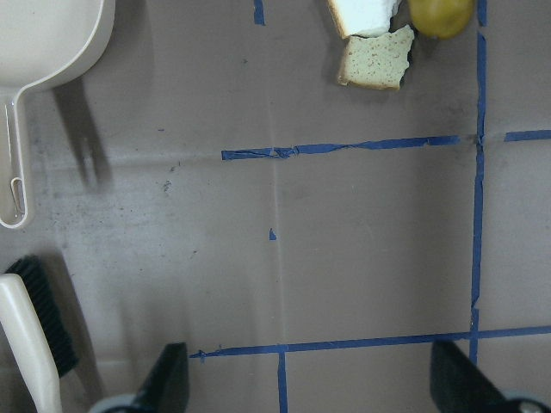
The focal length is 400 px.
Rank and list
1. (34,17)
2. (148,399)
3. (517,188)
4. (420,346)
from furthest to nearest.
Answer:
1. (420,346)
2. (517,188)
3. (34,17)
4. (148,399)

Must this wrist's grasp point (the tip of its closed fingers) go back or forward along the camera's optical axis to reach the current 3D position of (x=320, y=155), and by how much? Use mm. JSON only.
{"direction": "forward", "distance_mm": 291}

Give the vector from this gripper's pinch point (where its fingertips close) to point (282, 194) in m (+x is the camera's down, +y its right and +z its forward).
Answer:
(-0.072, -0.005, 0.298)

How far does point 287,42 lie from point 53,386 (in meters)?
0.453

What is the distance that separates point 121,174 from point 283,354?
0.289 meters

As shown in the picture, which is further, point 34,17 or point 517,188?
point 517,188

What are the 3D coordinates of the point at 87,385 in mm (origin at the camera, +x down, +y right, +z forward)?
(225, -238, 499)

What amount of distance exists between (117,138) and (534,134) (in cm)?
46.7

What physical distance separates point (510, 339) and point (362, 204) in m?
0.255

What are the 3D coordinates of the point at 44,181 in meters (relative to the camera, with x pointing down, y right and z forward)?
(-0.028, -0.265, 0.454)

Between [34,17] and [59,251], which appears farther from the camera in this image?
[59,251]

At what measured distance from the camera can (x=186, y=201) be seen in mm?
459

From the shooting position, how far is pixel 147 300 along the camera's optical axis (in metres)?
0.480

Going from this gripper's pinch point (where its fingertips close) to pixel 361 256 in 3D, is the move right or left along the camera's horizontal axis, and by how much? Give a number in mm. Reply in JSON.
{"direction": "right", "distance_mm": 87}

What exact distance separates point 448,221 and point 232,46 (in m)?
0.313

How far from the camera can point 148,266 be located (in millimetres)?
472

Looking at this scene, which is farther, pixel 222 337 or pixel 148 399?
pixel 222 337

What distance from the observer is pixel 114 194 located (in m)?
0.457

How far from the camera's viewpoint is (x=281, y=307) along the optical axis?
19.00 inches

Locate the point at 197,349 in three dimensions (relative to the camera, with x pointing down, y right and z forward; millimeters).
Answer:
(176, -98, 492)

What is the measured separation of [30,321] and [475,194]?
51.1 centimetres

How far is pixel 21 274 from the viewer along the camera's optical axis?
0.459 metres

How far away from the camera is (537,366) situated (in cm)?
50.0

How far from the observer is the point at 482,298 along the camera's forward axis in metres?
0.483

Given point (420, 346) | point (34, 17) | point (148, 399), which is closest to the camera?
point (148, 399)

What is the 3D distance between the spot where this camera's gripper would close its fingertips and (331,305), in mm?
333

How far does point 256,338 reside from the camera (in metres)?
0.490
